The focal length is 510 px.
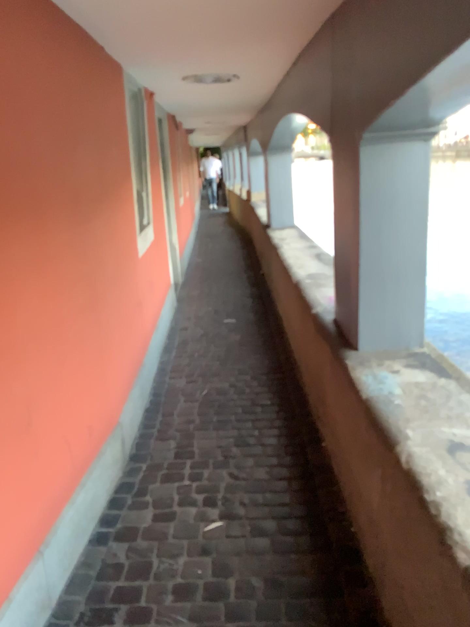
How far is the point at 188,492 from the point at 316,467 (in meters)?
0.60

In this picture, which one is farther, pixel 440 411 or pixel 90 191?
pixel 90 191

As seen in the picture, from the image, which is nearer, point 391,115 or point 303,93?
point 391,115

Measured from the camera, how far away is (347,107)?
1.94m

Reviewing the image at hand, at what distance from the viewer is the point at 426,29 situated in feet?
3.95

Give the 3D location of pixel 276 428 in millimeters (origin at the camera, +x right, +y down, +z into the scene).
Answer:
(229, 655, 2740)

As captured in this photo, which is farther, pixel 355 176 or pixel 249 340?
pixel 249 340

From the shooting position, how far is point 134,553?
190cm

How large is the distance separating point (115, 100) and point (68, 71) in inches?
29.5

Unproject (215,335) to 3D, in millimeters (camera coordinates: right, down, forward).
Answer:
(-155, 242, 4273)

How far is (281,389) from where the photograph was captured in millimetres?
3195

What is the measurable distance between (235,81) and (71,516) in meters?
3.01

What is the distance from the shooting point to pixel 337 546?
190 centimetres

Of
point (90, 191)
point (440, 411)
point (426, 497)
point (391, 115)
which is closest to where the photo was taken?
point (426, 497)

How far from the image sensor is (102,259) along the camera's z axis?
233 cm

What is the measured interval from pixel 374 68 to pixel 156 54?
1397mm

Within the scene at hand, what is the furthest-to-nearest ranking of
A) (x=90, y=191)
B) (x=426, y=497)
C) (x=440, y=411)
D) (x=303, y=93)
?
(x=303, y=93) → (x=90, y=191) → (x=440, y=411) → (x=426, y=497)

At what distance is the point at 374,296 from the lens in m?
2.12

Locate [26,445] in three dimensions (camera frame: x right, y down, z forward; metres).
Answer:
(-0.64, 0.43, 1.57)

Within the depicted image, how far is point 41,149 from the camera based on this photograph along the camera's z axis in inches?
66.5

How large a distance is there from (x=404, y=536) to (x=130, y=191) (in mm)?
2363

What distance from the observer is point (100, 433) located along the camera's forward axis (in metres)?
2.20

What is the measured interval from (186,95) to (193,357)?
7.11 ft
